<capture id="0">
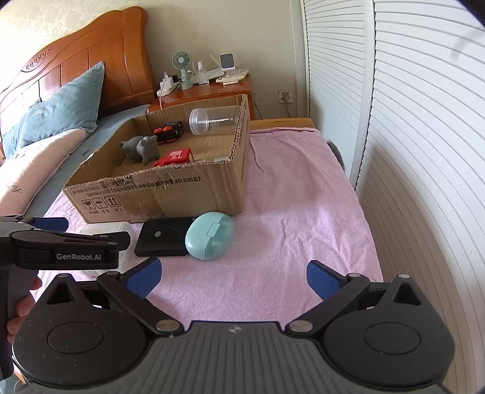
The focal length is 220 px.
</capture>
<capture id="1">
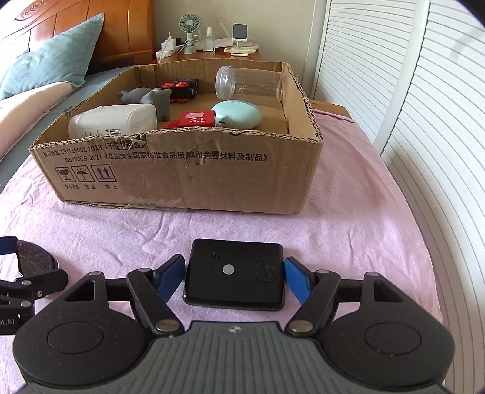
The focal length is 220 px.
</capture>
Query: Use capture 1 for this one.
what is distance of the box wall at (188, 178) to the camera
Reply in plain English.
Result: Around 0.158 m.
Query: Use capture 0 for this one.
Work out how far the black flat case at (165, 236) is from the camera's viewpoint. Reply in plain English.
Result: About 0.250 m from the camera.
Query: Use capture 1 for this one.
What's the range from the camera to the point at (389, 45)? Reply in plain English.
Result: That's 0.388 m.
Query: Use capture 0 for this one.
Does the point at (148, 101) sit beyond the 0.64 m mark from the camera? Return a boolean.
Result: True
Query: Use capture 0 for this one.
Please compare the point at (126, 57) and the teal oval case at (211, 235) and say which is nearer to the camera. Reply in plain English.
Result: The teal oval case at (211, 235) is nearer.
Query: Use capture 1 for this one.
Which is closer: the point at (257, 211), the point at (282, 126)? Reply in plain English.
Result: The point at (257, 211) is closer.
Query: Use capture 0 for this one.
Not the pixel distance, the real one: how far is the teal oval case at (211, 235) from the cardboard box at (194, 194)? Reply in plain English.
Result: Roughly 0.049 m.
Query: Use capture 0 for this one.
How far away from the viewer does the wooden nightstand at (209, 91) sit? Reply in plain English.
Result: That's 0.898 m.
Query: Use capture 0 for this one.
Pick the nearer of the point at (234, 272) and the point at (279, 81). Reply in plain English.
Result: The point at (234, 272) is closest.
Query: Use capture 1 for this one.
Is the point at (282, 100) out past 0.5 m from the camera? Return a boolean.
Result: False
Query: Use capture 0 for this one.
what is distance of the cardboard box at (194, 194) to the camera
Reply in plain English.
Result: I'd say 0.241 m.
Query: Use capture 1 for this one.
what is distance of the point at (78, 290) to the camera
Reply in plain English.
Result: Around 0.068 m.
